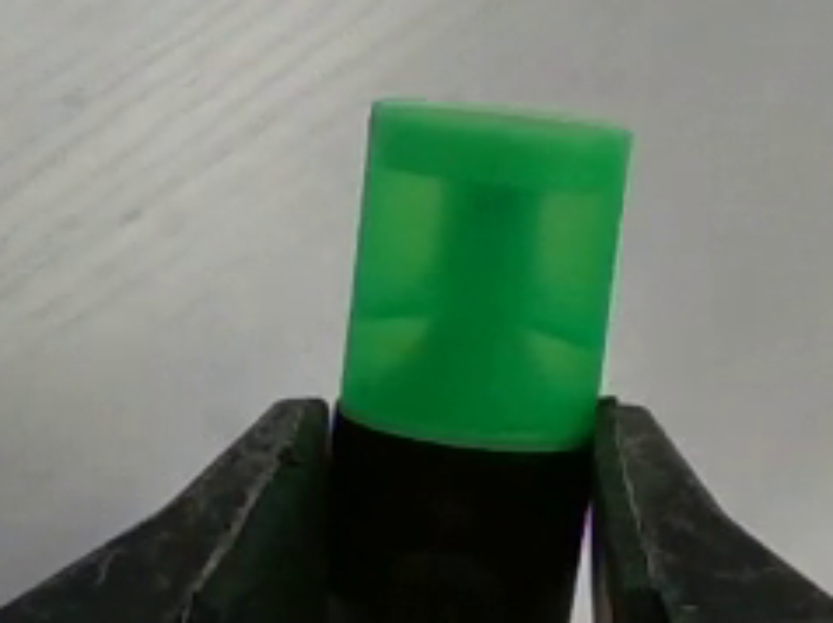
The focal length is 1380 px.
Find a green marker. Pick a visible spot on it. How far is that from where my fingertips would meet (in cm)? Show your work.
Where the fingertips would meet: at (463, 437), depth ~ 14.9 cm
Green marker: at (467, 484), depth ~ 13.1 cm
Forward = object depth - fingertip depth = 13.1 - 14.9 = -1.8 cm
Right of the fingertips ~ 0.1 cm
Down from the fingertips ~ 0.3 cm
Total distance = sqrt(forward**2 + right**2 + down**2) = sqrt((-1.8)**2 + 0.1**2 + 0.3**2) = 1.8 cm
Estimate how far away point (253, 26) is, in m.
0.266
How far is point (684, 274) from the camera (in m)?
0.301
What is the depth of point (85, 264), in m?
0.248
